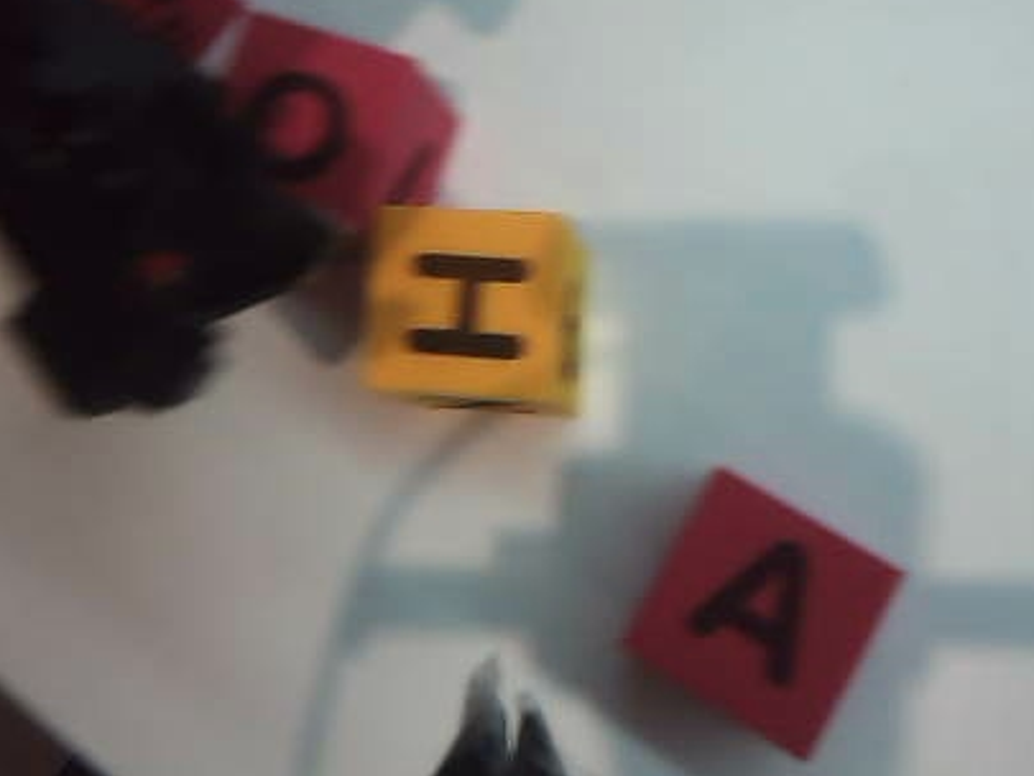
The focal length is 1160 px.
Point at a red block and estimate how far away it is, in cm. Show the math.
Pixel: (356, 126)
Endpoints: (230, 94), (443, 165)
Apparent size = sqrt((443 - 230)^2 + (165 - 94)^2) = 225 px
True size: about 6.3 cm
Depth = focal length * true size / apparent size = 1160 * 6.3 / 225 = 32.5 cm
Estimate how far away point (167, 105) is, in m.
0.20
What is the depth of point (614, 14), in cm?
36.4
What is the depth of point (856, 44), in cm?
35.3
